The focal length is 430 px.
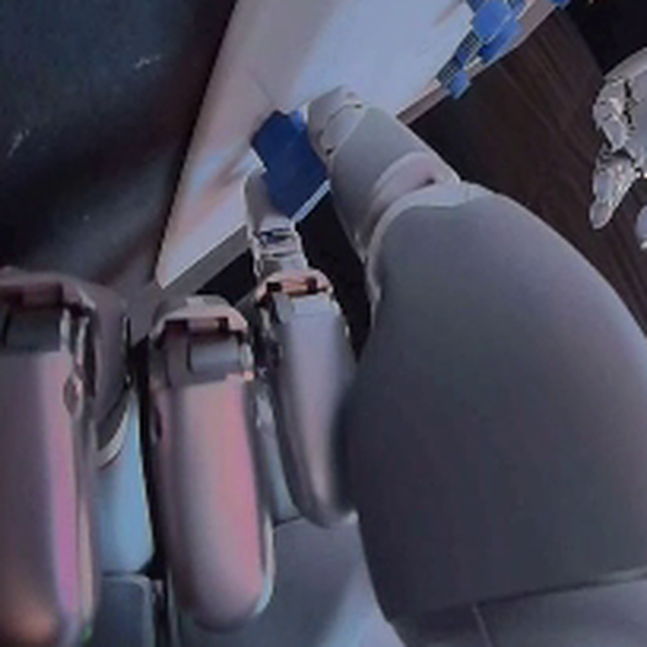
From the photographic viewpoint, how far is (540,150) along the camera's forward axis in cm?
128.5

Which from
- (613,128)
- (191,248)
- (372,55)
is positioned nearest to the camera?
(372,55)

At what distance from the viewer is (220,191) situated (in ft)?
0.507

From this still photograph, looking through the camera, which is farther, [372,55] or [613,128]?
[613,128]

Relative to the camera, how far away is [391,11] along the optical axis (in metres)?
0.091

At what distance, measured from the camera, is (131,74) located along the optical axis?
7.8 cm

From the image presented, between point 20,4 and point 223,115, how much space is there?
0.209 feet

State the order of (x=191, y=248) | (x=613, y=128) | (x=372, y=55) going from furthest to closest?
(x=613, y=128) > (x=191, y=248) > (x=372, y=55)

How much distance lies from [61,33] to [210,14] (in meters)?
0.035

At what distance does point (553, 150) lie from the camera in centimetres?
134.8

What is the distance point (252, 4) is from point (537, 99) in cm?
167.2

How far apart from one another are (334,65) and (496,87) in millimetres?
1387

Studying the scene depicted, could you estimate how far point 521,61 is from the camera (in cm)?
142.6

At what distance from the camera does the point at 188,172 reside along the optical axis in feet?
0.411

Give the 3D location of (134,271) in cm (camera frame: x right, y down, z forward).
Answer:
(-7.8, -1.6, 16.9)

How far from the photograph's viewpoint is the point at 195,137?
0.116 metres

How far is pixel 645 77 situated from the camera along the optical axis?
30.1cm

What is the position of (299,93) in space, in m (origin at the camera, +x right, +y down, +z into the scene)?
(-0.006, -0.043, 0.094)

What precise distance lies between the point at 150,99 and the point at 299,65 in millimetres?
36

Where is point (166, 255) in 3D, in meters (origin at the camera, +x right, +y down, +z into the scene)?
(-0.064, -0.021, 0.169)

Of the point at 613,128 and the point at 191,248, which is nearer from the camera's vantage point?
the point at 191,248

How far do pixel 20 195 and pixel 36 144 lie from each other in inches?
0.49
